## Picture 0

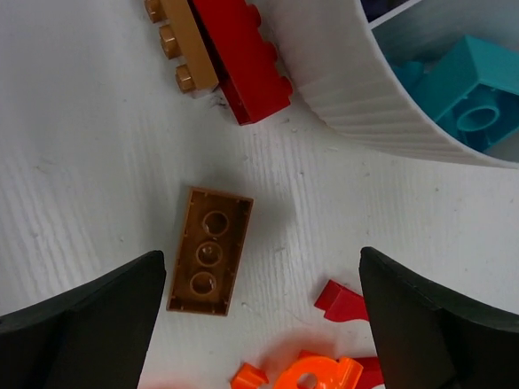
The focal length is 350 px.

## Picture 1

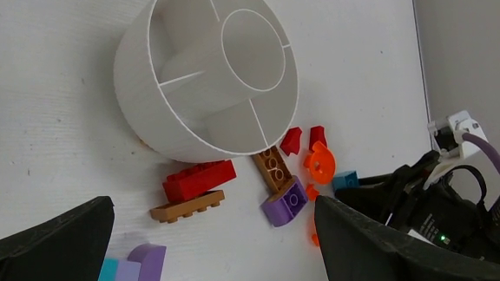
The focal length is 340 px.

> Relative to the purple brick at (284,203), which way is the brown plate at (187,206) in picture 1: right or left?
left
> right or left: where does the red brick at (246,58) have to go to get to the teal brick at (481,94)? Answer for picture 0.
right
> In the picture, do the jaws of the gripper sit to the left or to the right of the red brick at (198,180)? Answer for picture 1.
right
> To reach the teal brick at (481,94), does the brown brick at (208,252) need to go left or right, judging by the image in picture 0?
right
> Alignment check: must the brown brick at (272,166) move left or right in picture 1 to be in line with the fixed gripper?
left
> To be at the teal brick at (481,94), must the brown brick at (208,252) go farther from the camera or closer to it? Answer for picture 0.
closer
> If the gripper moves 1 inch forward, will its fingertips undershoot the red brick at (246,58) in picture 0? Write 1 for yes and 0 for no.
1
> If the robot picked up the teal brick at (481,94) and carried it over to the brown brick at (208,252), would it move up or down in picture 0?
down
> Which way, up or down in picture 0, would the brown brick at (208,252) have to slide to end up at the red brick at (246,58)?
up
